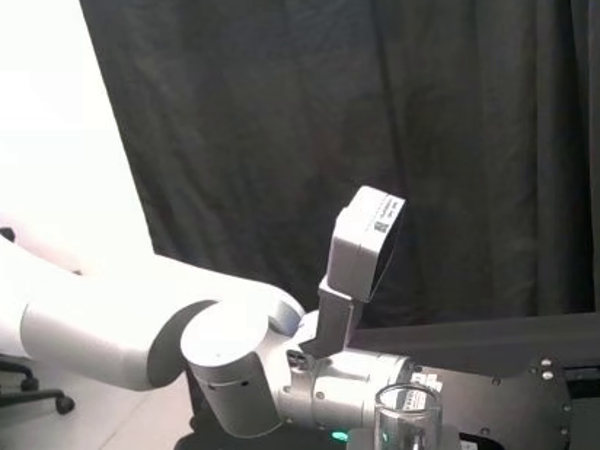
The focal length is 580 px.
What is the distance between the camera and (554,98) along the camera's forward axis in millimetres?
867

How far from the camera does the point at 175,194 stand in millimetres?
1418

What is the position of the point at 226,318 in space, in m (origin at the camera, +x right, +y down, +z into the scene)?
(-0.049, 0.063, 0.393)

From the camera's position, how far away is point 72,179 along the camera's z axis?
7.300 ft

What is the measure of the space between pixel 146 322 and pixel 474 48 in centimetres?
87.5

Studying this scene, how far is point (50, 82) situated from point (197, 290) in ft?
6.38

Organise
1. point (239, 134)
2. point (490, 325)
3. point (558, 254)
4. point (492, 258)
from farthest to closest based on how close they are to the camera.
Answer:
1. point (239, 134)
2. point (492, 258)
3. point (558, 254)
4. point (490, 325)

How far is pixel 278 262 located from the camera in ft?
4.47

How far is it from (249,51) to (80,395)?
1.61m

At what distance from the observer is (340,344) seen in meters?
0.32

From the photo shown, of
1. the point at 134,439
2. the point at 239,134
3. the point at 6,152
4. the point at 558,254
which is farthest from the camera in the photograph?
the point at 6,152

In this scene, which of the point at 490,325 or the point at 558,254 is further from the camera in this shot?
the point at 558,254

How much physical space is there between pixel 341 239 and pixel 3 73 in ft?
7.43

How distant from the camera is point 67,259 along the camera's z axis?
235.2 centimetres

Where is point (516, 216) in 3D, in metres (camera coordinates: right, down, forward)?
(0.403, -0.017, 1.034)

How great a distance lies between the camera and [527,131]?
98.3 cm

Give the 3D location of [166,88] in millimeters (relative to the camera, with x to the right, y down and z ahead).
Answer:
(-297, -308, 1345)

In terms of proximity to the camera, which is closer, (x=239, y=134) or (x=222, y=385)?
(x=222, y=385)

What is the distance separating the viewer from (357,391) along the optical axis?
342 mm

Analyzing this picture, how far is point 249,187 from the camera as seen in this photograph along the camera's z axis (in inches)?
52.54

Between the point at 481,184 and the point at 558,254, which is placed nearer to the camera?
the point at 558,254

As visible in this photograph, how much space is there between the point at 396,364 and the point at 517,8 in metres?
0.83

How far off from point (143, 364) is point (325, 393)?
13.7cm
